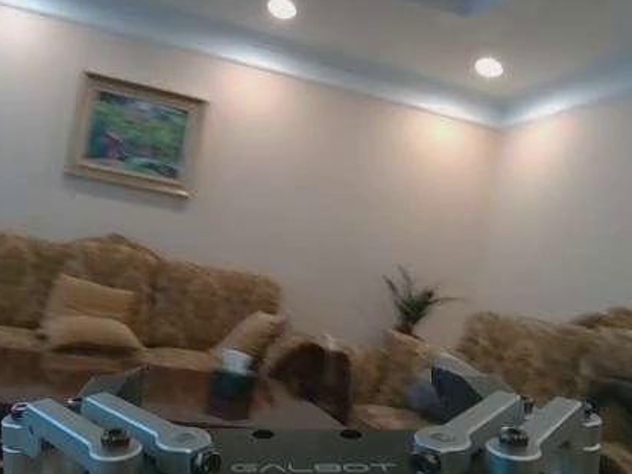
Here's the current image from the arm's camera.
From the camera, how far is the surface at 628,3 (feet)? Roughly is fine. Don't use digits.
ten feet
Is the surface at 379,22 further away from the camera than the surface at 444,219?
no
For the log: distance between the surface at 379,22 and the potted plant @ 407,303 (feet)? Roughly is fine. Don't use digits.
six feet
